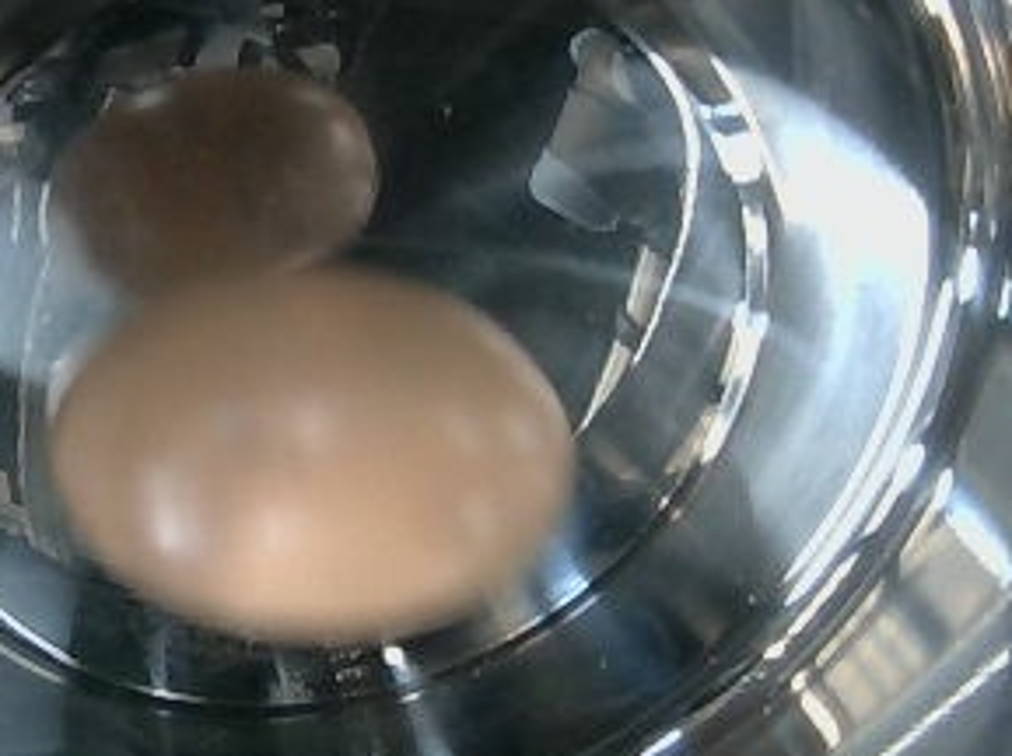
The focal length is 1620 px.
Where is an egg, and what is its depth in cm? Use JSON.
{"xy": [320, 453], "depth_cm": 21.3}
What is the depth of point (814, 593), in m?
0.252
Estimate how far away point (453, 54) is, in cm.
21.9
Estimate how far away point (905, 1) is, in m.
0.210
